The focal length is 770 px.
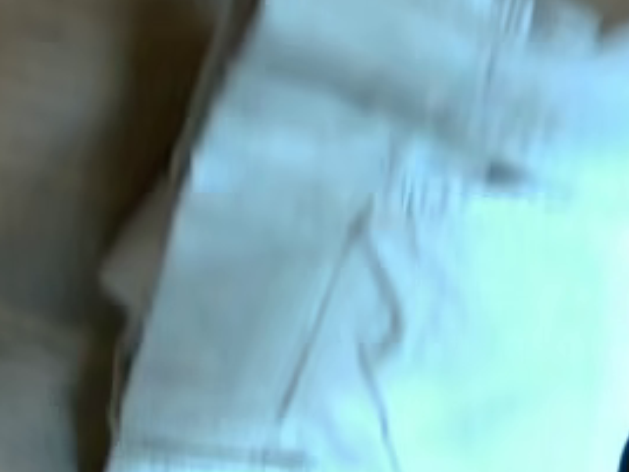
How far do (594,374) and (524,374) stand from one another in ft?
0.105

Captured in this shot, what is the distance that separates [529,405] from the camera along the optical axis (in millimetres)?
305

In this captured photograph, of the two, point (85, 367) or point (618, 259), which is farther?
point (618, 259)

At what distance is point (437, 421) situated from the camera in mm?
293

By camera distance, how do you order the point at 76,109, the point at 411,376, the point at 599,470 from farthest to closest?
the point at 599,470, the point at 411,376, the point at 76,109

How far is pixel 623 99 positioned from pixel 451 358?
114mm

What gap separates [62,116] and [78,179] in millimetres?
21

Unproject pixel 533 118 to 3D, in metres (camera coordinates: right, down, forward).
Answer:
(0.078, -0.042, 0.276)

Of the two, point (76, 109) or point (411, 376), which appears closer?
point (76, 109)

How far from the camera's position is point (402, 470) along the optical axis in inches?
11.54

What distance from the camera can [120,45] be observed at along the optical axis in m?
0.236

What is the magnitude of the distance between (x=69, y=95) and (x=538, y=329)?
0.192 m

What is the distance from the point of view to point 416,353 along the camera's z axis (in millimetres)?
284

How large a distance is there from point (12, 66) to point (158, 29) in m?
0.047

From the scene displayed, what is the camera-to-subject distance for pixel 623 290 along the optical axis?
308mm

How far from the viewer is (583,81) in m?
0.278

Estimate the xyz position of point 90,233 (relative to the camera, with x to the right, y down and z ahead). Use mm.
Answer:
(-73, -1, 244)

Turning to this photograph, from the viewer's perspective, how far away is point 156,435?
0.260 meters

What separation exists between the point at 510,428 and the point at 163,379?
0.137 m

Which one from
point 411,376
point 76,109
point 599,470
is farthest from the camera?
point 599,470

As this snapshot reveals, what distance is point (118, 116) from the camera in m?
0.240

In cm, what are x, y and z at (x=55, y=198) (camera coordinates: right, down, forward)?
(-8.3, -1.2, 23.9)
